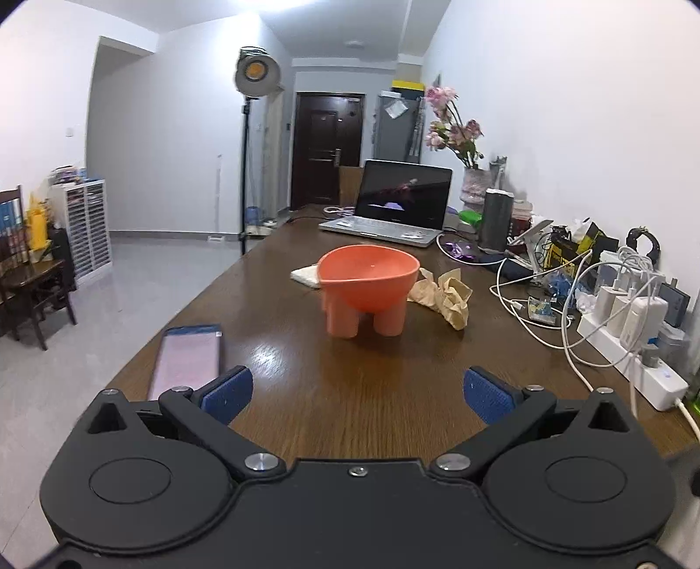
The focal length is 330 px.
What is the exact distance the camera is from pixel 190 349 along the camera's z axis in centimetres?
33.1

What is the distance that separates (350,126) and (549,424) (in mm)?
5790

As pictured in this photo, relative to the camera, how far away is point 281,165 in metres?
4.894

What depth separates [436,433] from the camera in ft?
0.878

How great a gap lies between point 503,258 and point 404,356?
513 millimetres

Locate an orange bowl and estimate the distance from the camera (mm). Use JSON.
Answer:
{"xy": [366, 286], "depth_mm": 372}

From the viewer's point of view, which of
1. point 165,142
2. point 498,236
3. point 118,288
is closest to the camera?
point 498,236

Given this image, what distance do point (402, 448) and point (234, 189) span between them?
3.754 metres

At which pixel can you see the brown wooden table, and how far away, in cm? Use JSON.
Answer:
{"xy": [351, 393], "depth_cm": 31.3}

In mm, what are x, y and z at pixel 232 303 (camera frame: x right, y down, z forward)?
(-195, 9, 476)

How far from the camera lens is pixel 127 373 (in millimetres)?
286

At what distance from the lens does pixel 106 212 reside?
238.2cm

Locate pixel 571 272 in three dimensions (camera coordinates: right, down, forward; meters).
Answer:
(0.460, -0.054, 0.576)

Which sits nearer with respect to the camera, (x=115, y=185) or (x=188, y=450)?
(x=188, y=450)

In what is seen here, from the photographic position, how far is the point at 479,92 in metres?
1.478

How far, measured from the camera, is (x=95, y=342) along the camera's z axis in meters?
1.545

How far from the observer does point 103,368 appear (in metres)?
1.361

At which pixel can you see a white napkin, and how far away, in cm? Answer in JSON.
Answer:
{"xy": [306, 275], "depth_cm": 58.4}

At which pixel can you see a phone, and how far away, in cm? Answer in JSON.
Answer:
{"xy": [185, 359], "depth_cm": 31.3}

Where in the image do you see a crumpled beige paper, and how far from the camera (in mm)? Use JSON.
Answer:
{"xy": [444, 295], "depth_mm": 481}

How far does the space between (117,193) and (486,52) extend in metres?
4.380

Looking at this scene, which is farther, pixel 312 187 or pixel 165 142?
pixel 312 187

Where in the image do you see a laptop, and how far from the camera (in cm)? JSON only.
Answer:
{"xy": [392, 205], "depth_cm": 111.4}
